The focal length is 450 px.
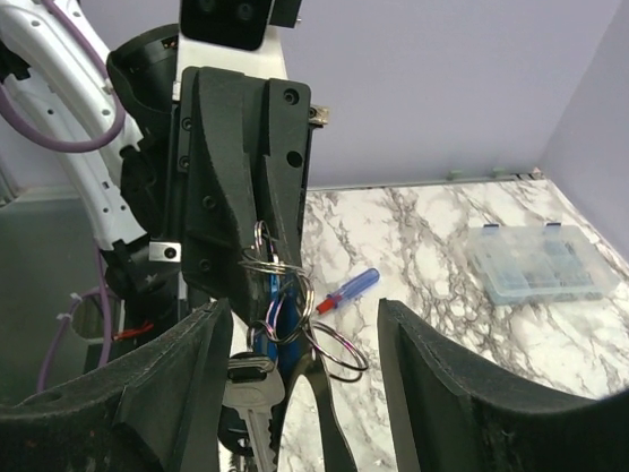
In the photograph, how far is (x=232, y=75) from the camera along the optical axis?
0.205 m

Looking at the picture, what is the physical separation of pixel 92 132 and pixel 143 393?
349mm

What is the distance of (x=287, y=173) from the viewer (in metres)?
0.198

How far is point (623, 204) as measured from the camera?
77.2 cm

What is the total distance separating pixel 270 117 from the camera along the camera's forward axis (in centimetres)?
20.6

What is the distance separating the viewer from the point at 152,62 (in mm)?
264

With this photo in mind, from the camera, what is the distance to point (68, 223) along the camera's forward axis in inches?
28.28

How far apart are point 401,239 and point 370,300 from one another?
14.8 centimetres

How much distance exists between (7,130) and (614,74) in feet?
3.329

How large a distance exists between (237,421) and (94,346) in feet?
1.599

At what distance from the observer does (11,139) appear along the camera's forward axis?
706 mm

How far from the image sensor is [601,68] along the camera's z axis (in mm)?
797

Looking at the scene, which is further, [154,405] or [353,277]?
[353,277]

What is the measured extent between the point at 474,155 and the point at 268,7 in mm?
796

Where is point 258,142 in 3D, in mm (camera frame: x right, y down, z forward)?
(-26, -43, 208)

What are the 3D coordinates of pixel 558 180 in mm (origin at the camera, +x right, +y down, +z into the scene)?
(510, -116, 919)

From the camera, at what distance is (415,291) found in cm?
67.6

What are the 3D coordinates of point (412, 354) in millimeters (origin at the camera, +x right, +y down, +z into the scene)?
(21, 25, 94)

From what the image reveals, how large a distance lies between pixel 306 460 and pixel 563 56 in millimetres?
801

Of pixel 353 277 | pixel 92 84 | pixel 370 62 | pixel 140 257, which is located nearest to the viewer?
pixel 92 84

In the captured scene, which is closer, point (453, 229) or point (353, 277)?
point (353, 277)

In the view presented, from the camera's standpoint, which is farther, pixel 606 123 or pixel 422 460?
pixel 606 123

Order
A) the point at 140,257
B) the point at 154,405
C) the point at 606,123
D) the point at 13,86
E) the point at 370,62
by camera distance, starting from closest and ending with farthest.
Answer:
the point at 154,405 < the point at 13,86 < the point at 140,257 < the point at 370,62 < the point at 606,123
